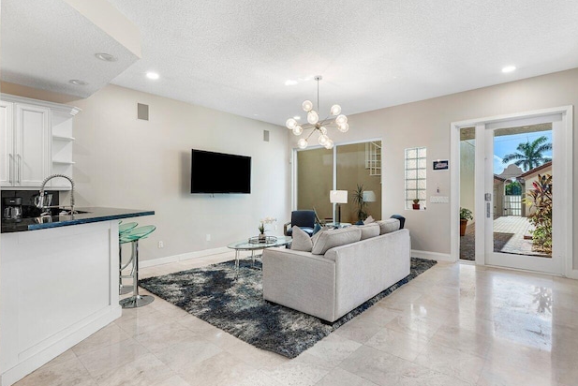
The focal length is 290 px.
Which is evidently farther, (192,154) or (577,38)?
(192,154)

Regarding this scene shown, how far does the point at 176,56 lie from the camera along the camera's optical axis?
3662mm

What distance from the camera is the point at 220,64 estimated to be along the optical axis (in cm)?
388

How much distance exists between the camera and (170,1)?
104 inches

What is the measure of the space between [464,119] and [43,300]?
5907mm

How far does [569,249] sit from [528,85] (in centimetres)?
244

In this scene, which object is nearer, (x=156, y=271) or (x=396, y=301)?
(x=396, y=301)

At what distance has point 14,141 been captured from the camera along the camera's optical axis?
3333 mm

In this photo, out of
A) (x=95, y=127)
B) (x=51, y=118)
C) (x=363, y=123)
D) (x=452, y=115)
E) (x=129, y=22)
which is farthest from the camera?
(x=363, y=123)

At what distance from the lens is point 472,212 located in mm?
5118

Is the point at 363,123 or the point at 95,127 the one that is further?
the point at 363,123

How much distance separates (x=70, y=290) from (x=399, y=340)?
271 centimetres

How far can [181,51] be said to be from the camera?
3.54 meters

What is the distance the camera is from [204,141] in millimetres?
5731

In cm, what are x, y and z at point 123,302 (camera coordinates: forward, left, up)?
(326, 184, -121)

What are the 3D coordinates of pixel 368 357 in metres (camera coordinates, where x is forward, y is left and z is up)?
(2.16, -0.59, -1.21)

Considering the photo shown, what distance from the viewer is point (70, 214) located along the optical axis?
2.77 m

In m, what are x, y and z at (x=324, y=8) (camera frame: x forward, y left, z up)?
(2.72, -0.33, 1.70)

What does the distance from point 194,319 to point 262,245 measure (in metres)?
1.52

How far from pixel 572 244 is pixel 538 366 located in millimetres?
3074

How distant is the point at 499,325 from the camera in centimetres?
267

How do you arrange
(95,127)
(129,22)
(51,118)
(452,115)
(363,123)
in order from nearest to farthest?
1. (129,22)
2. (51,118)
3. (95,127)
4. (452,115)
5. (363,123)

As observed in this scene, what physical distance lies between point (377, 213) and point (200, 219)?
3680mm
